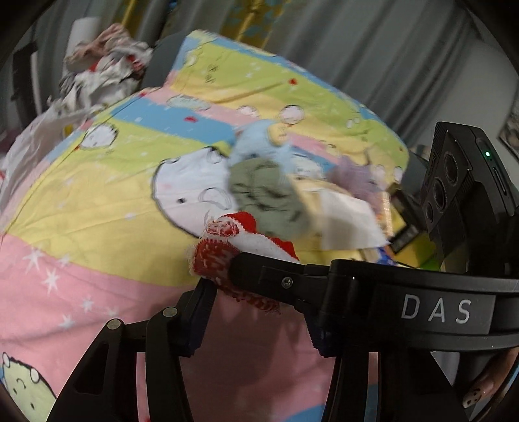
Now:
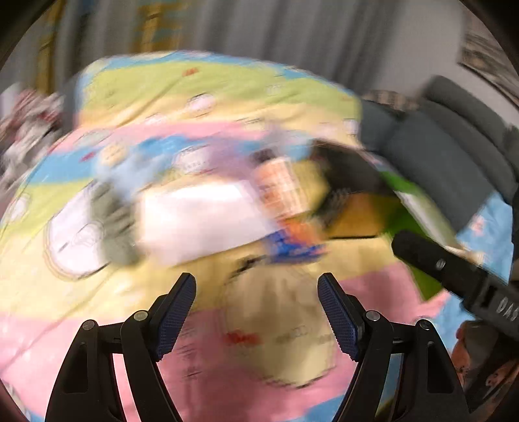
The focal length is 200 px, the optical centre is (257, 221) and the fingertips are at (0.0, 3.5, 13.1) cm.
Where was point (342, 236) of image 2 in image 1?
[398, 262]
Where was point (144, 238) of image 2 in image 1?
[312, 221]
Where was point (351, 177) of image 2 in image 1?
[419, 219]
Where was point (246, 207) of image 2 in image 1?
[373, 221]
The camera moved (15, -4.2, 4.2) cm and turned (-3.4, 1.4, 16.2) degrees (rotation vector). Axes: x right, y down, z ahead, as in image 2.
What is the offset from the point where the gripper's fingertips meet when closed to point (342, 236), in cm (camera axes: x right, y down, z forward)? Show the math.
Same point in image 1: (398, 262)
Lens distortion: too large to triangulate
Depth ≈ 27.7 cm
Right of the camera ≈ 12.6 cm
Down from the camera ≈ 2.2 cm
Offset = (right, down, depth) - fingertips = (12.6, 2.2, 27.7) - (0.0, 3.5, 13.1) = (12.6, -1.3, 14.6) cm
Between the fingers? no
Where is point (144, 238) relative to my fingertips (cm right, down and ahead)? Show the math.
Same point in image 1: (312, 221)
Lens distortion: too large to triangulate
Depth ≈ 15.4 cm
Right of the camera ≈ -9.8 cm
Down from the camera ≈ 1.4 cm
Offset = (right, down, depth) - fingertips = (-9.8, 1.4, 15.4) - (0.0, 3.5, 13.1) = (-9.8, -2.1, 2.3) cm
Between the fingers? no
